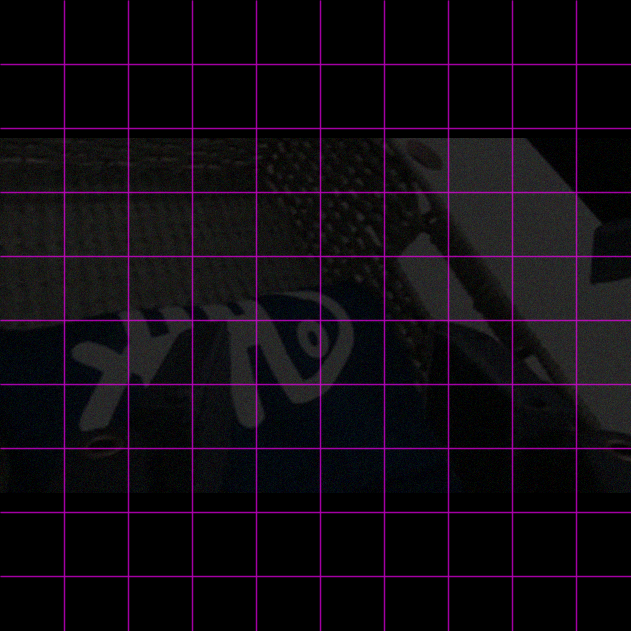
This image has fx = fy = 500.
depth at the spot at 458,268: 10.4 inches
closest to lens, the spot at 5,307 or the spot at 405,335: The spot at 5,307
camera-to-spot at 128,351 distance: 8.2 inches
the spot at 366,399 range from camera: 10.1 inches
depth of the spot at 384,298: 12.3 inches
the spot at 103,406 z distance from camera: 7.6 inches
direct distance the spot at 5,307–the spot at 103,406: 4.1 inches
